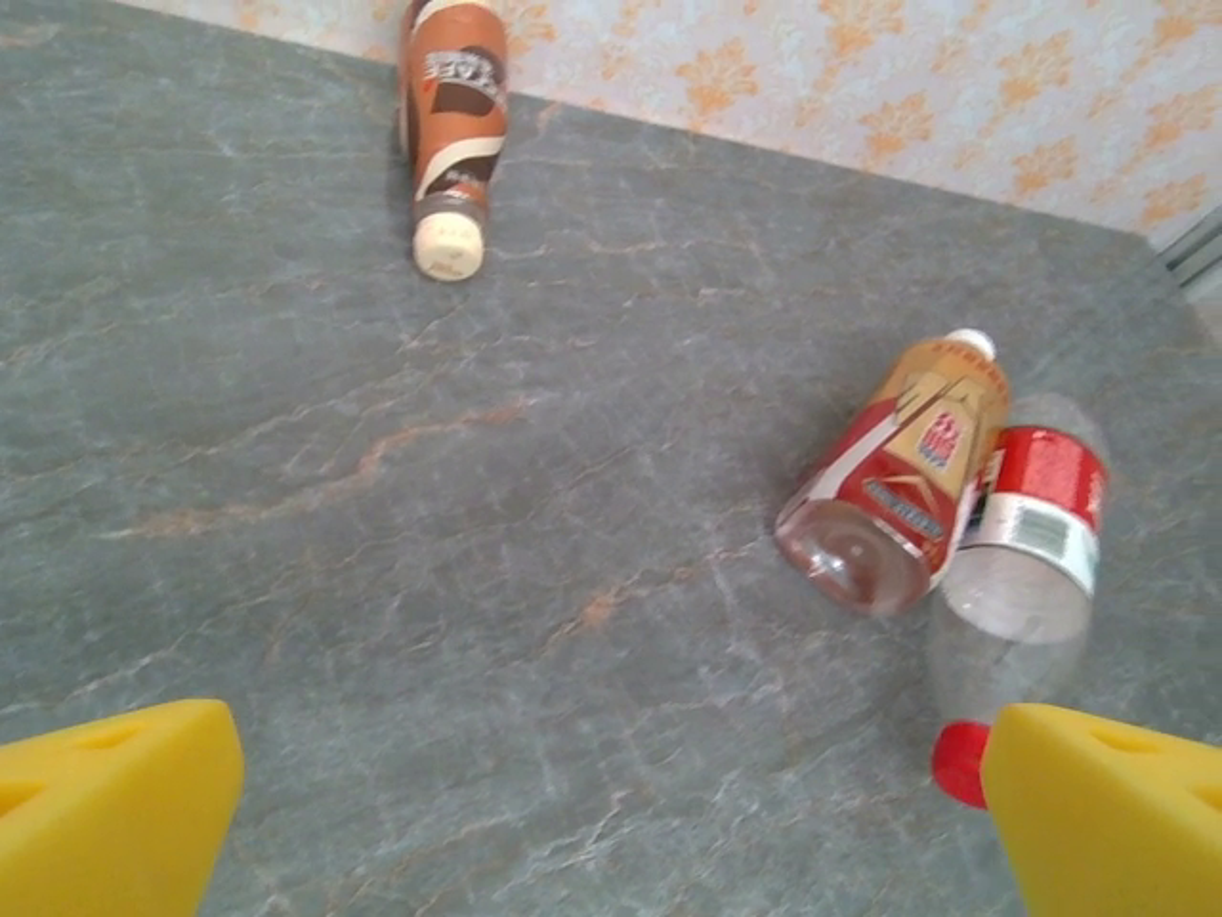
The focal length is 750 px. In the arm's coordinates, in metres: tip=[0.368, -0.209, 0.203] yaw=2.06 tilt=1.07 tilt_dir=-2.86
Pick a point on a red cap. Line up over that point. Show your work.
Red cap: at (961, 761)
Spot straight below the gripper: (410, 867)
Offset right in the image: about 0.195 m
Offset up in the image: about 0.038 m
Image right, in the arm's axes = (cos(yaw), sin(yaw)) = (cos(2.06), sin(2.06)) = (-0.470, 0.883)
Image up, in the arm's axes = (-sin(yaw), cos(yaw)) = (-0.883, -0.470)
Move = offset right * image right + offset up * image up = 0.195 * (-0.470, 0.883) + 0.038 * (-0.883, -0.470) = (-0.125, 0.154) m
Target = tip + move = (0.368, -0.209) + (-0.125, 0.154) = (0.243, -0.055) m
Distance to move = sqrt((-0.125)^2 + 0.154^2) = 0.198 m
Lined up to begin with (within 0.02 m)? 0.198 >= 0.02, so no
